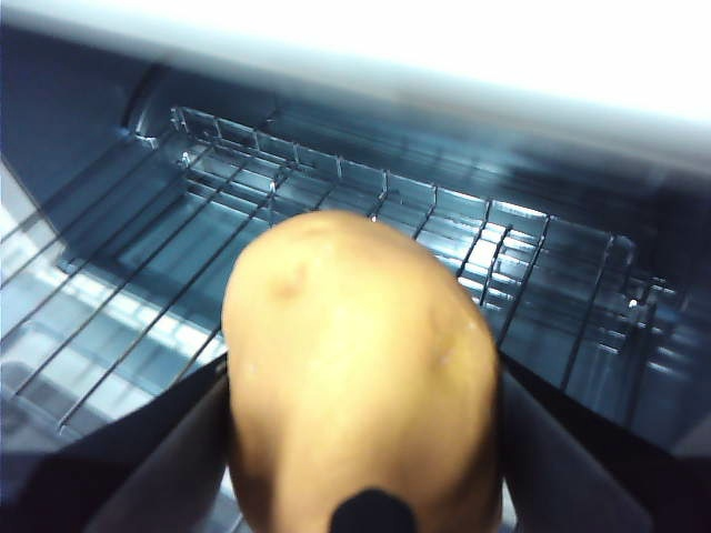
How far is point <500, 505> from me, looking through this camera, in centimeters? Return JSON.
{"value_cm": 11.0}
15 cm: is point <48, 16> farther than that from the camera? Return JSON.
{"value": false}
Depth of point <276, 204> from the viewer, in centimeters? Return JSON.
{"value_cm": 30.3}
